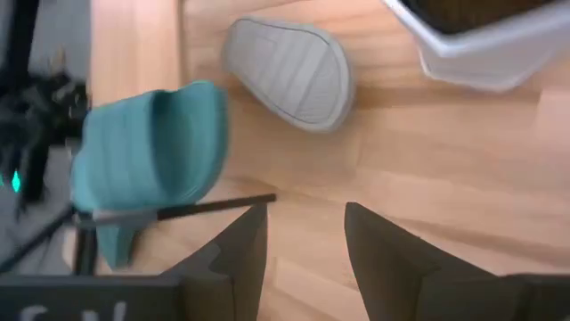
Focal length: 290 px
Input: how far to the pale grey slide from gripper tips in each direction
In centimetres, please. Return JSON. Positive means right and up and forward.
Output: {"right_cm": -0.7, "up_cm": 5.0, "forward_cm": 24.6}
